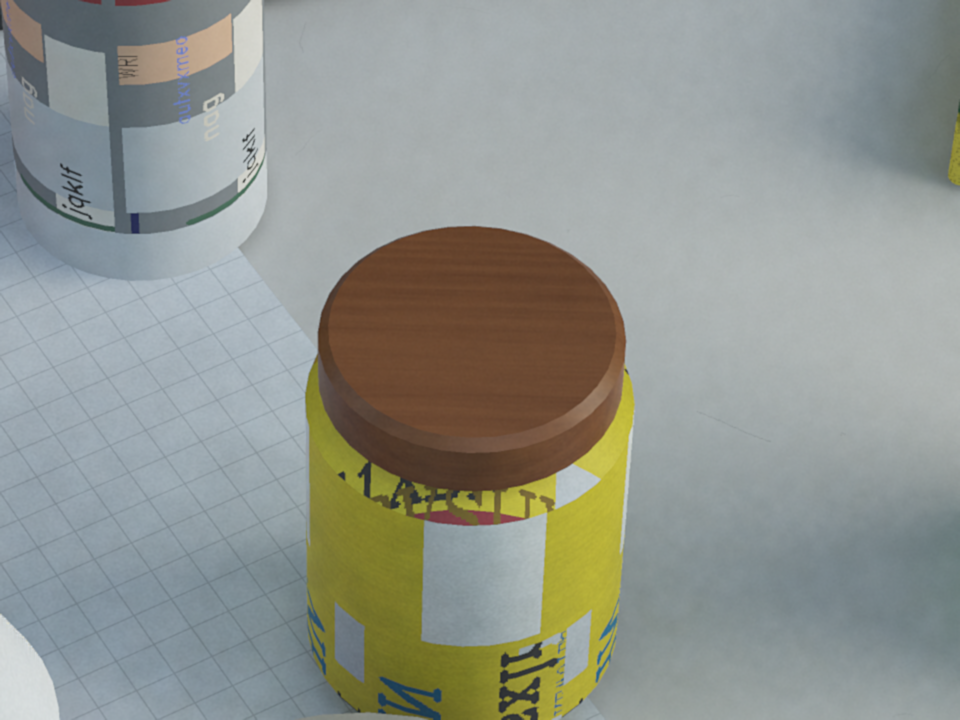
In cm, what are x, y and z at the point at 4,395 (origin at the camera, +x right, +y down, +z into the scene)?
(-10.3, 0.8, 88.7)

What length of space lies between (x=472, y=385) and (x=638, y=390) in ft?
0.443

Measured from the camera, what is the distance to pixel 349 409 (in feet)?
2.508

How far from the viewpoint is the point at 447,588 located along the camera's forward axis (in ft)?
2.568

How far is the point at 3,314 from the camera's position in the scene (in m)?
0.903

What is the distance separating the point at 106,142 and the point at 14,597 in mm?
102

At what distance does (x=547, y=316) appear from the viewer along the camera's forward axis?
77.8cm

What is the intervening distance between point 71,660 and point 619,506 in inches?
4.86

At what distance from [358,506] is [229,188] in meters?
0.145

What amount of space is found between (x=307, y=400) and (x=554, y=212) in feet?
0.517

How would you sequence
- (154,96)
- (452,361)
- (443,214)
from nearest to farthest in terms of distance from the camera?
(452,361), (154,96), (443,214)

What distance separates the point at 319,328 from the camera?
77.7 centimetres

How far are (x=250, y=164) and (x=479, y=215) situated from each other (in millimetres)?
57

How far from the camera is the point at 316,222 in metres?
0.928

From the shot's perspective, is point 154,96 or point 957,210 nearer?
point 154,96

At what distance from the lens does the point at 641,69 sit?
3.163 ft

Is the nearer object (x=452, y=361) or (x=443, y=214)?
(x=452, y=361)

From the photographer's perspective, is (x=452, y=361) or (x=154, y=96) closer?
(x=452, y=361)

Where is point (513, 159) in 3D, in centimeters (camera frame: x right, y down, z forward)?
(0.8, -4.6, 94.3)

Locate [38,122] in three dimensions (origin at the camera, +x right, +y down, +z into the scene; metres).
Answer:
(-0.095, -0.051, 0.885)

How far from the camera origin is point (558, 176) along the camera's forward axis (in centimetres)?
93.9

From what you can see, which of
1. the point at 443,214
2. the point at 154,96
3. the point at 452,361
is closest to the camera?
the point at 452,361

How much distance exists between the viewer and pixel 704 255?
3.030 ft
